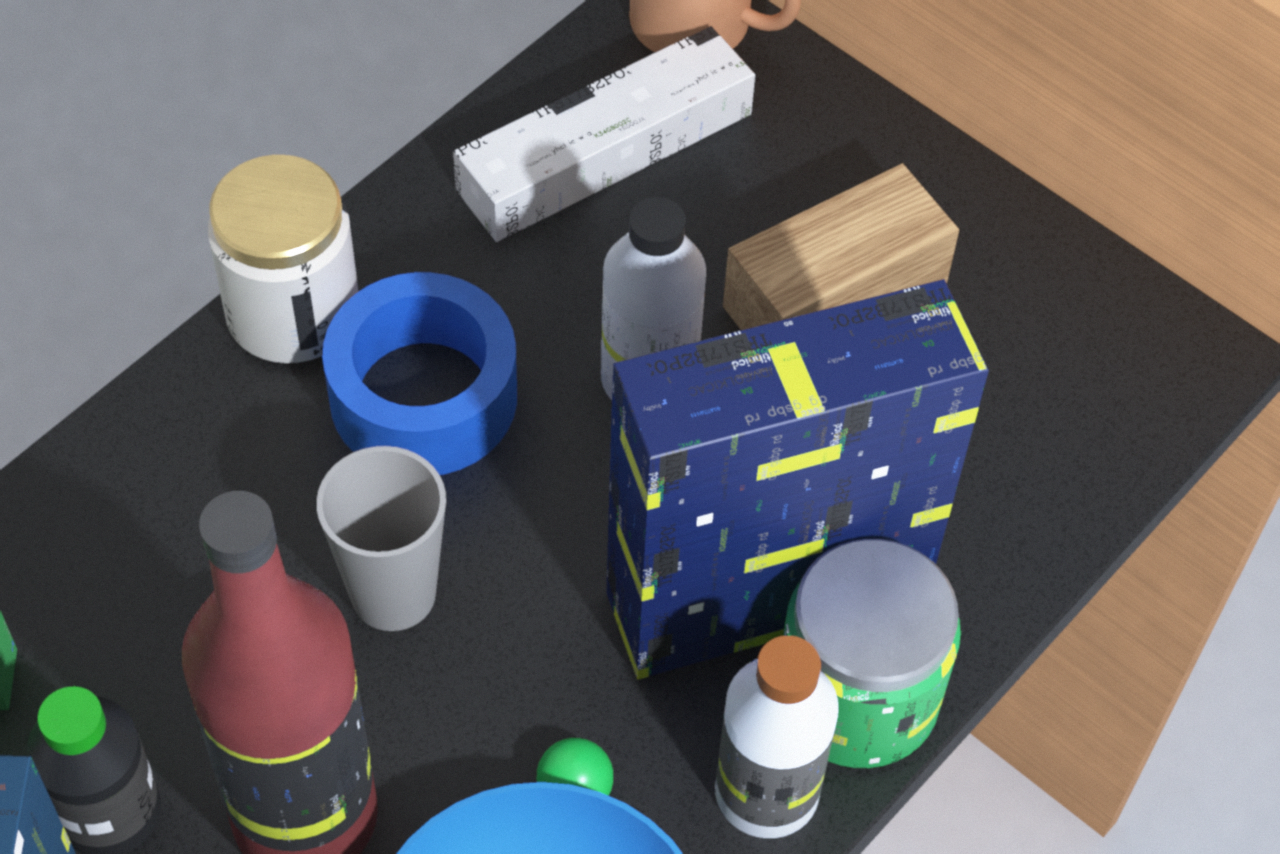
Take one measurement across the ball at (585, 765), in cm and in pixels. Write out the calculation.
Actual size ~ 3.6 cm
Edge pixels: (542, 757), (612, 770)
Size in the image = sqrt((612 - 542)**2 + (770 - 757)**2) = 71 px
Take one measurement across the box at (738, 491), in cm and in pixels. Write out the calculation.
Actual size ~ 19.4 cm
Edge pixels: (608, 525), (970, 433)
Size in the image = sqrt((970 - 608)**2 + (525 - 433)**2) = 374 px
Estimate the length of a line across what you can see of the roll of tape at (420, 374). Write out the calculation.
Actual size ~ 10.7 cm
Edge pixels: (325, 374), (516, 374)
Size in the image = 516 - 325 = 191 px
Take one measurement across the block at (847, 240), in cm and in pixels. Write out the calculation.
Actual size ~ 13.4 cm
Edge pixels: (726, 269), (948, 217)
Size in the image = sqrt((948 - 726)**2 + (269 - 217)**2) = 228 px
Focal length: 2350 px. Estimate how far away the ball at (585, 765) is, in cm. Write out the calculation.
Distance from the camera = focal length * actual size / size in the image = 2350 * 3.6 / 71 = 119.2 cm
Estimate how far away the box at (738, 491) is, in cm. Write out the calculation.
Distance from the camera = focal length * actual size / size in the image = 2350 * 19.4 / 374 = 121.9 cm
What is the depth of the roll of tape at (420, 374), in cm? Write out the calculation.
Distance from the camera = focal length * actual size / size in the image = 2350 * 10.7 / 191 = 131.6 cm
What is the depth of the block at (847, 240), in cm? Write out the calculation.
Distance from the camera = focal length * actual size / size in the image = 2350 * 13.4 / 228 = 138.1 cm
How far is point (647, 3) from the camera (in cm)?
147.9
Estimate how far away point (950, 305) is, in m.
1.13
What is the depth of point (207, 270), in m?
2.42
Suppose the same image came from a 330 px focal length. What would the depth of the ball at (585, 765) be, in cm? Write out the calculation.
Distance from the camera = focal length * actual size / size in the image = 330 * 3.6 / 71 = 16.7 cm
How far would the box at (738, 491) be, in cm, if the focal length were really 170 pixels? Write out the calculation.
Distance from the camera = focal length * actual size / size in the image = 170 * 19.4 / 374 = 8.8 cm
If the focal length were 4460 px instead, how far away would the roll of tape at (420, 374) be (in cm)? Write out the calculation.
Distance from the camera = focal length * actual size / size in the image = 4460 * 10.7 / 191 = 249.9 cm
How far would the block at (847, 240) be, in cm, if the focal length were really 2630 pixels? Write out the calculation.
Distance from the camera = focal length * actual size / size in the image = 2630 * 13.4 / 228 = 154.6 cm
